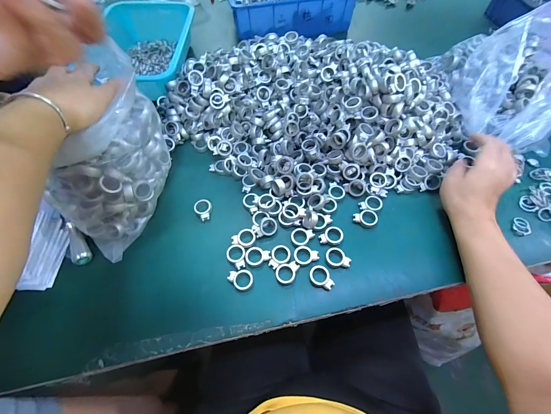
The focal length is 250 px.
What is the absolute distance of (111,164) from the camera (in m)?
0.311

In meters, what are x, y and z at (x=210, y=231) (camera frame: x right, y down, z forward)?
(-0.098, 0.037, 0.376)

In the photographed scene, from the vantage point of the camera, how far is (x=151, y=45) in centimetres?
57.8

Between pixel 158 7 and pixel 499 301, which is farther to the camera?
pixel 158 7

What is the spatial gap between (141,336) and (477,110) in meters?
0.585

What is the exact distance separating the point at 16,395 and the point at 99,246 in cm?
19.1

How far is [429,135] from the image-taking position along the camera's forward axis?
0.386 m

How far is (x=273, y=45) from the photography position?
458 millimetres

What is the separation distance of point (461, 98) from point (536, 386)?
0.411m

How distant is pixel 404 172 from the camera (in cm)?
39.6

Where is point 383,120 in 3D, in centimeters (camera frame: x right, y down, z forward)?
(16.7, -13.3, 39.0)

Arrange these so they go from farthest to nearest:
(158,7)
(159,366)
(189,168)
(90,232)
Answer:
(159,366) > (158,7) > (189,168) > (90,232)

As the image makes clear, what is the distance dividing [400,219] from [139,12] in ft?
2.376

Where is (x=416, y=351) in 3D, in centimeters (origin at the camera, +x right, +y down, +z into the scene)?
(22.3, 22.8, 39.7)

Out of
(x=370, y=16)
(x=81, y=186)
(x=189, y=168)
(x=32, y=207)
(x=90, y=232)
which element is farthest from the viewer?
(x=370, y=16)

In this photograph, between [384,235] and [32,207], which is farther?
[384,235]

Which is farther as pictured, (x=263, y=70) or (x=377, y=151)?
(x=263, y=70)

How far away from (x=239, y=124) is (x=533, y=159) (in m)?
0.495

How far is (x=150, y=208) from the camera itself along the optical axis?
14.71 inches

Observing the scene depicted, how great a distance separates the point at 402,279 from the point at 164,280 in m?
0.318

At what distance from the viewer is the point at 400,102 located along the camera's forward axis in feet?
1.236

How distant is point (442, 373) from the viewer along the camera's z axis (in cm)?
85.4

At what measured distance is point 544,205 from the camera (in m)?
0.371
